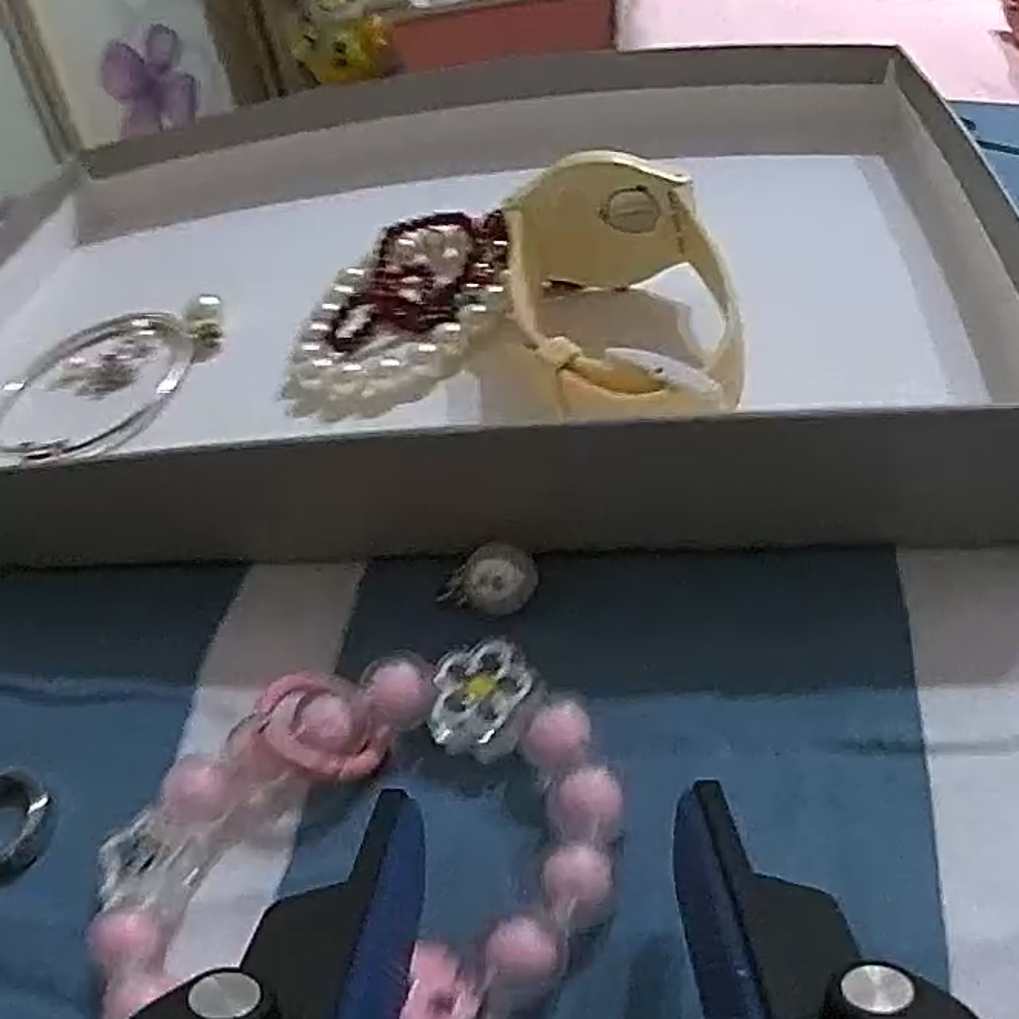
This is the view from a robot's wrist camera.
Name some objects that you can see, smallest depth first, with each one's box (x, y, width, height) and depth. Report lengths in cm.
pink ring: [255, 672, 132, 111], 16.1 cm
beige wristwatch: [502, 150, 242, 266], 22.0 cm

